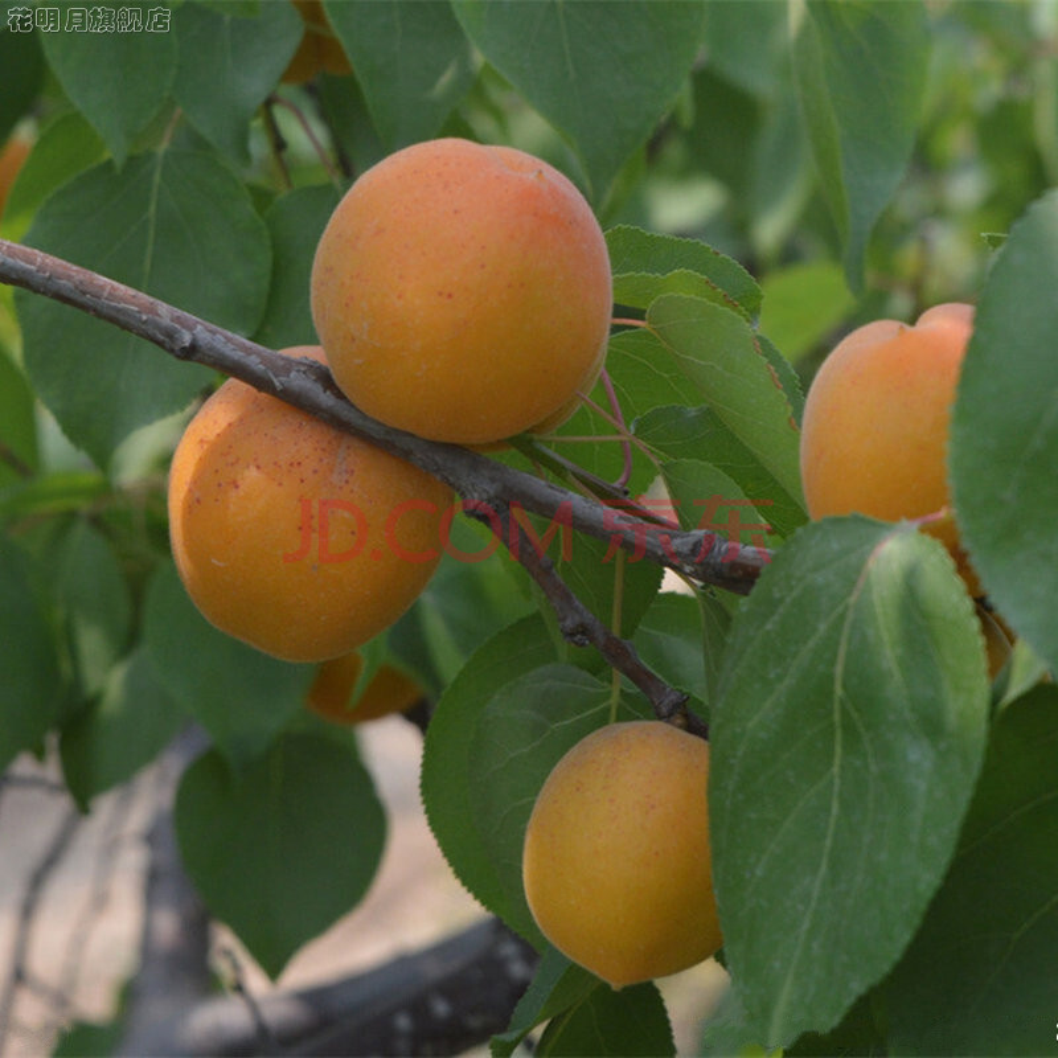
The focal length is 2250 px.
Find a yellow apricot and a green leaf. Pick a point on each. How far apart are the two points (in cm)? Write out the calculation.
Yellow apricot: pixel (298, 527), depth ≈ 38.6 cm
Green leaf: pixel (841, 763), depth ≈ 32.5 cm
Gap across the image ≈ 9.1 cm
Depth gap = 38.6 - 32.5 = 6.1 cm
Straight-line distance = sqrt(gap across the image^2 + depth gap^2) = sqrt(9.1^2 + 6.1^2) = 11.0 cm
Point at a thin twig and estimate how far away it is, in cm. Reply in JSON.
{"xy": [594, 628], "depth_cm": 38.9}
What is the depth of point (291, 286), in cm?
50.8
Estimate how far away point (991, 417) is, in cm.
30.4
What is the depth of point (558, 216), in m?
0.370
